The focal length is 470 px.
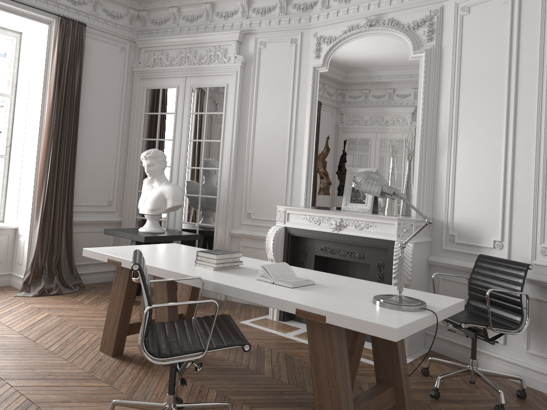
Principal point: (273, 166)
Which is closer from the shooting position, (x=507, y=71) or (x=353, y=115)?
(x=507, y=71)

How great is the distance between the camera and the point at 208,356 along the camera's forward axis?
3609 millimetres

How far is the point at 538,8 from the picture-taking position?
3621mm

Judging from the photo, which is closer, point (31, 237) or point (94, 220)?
point (31, 237)

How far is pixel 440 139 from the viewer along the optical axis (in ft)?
13.9

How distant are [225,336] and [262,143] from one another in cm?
326

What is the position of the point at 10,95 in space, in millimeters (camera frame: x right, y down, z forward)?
(-3177, -864, 5713)

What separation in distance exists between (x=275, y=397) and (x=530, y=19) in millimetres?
3341

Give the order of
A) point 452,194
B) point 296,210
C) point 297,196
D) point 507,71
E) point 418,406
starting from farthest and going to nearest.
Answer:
point 297,196
point 296,210
point 452,194
point 507,71
point 418,406

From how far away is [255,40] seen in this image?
555cm

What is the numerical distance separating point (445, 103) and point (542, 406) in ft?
7.98

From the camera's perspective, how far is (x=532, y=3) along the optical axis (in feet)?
12.0

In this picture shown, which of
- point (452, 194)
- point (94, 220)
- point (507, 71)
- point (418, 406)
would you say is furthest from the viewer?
point (94, 220)

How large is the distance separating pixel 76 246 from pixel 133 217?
75 cm

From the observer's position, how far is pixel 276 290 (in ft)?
8.60

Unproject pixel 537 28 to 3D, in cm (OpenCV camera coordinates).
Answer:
(202, -106, 362)

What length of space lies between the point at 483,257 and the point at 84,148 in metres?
4.56

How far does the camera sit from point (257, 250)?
17.6 ft

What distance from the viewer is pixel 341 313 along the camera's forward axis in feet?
7.25

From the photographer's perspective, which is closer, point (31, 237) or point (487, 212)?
point (487, 212)

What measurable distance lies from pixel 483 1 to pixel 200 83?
323 cm

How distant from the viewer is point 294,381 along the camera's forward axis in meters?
3.24

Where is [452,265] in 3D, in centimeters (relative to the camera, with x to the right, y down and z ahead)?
(151, 84, 399)
